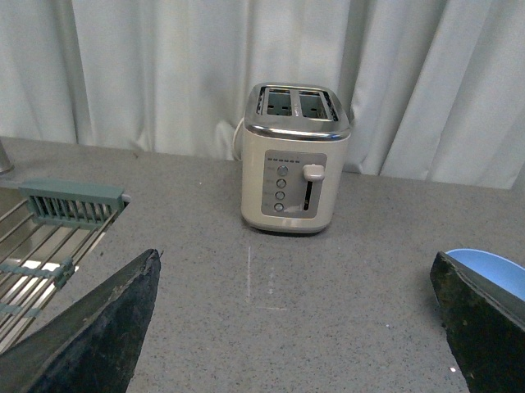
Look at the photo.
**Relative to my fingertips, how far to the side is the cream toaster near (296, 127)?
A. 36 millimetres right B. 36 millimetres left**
A.

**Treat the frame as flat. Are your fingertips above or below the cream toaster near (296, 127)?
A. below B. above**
A.

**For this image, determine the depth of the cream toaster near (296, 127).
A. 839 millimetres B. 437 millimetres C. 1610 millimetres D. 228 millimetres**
B.

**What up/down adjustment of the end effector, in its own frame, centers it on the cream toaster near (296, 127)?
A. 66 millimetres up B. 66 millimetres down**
B.

